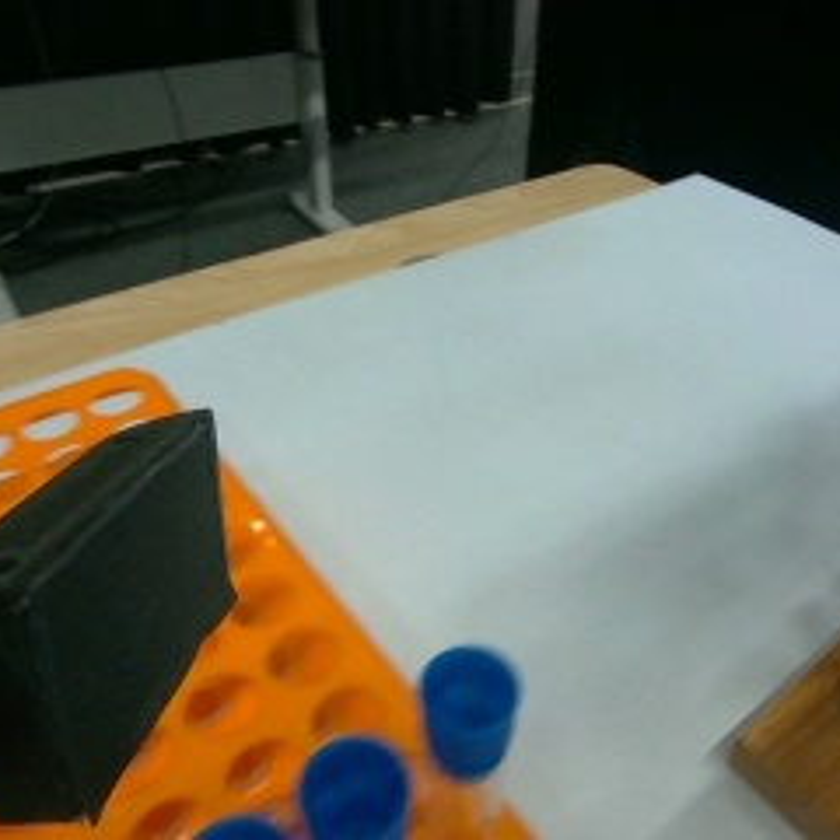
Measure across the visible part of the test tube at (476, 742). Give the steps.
Physical size ≈ 1.2 cm
Opposite edges: (428, 742), (509, 742)
Size in the image = 509 − 428 = 81 px
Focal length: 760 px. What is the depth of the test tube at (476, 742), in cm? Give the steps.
Distance from the camera = focal length × physical size / size in the image = 760 × 1.2 / 81 = 11.3 cm
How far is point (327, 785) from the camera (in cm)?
10.7
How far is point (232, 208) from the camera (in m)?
1.953
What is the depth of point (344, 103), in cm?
229.0
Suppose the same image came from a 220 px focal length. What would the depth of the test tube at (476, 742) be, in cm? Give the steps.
Distance from the camera = focal length × physical size / size in the image = 220 × 1.2 / 81 = 3.3 cm
